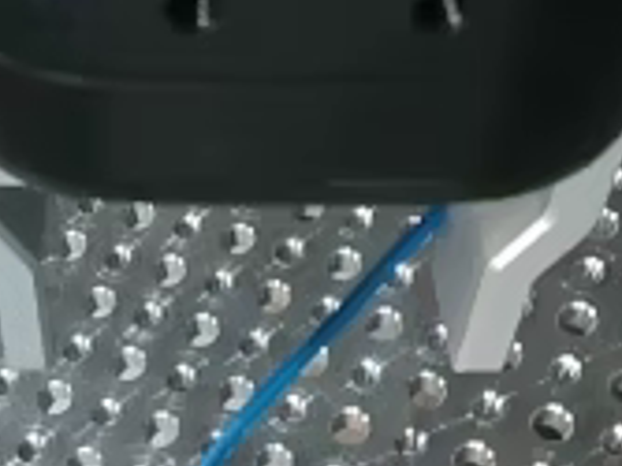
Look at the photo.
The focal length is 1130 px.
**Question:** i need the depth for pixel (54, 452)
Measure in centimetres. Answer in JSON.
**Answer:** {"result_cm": 26.3}

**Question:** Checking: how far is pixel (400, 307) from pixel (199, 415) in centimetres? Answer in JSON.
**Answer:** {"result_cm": 5.6}

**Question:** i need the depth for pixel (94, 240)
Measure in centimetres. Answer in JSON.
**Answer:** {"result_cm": 29.6}

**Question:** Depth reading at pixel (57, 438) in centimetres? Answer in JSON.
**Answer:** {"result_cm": 26.6}

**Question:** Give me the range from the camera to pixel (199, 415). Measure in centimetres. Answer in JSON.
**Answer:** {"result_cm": 26.7}

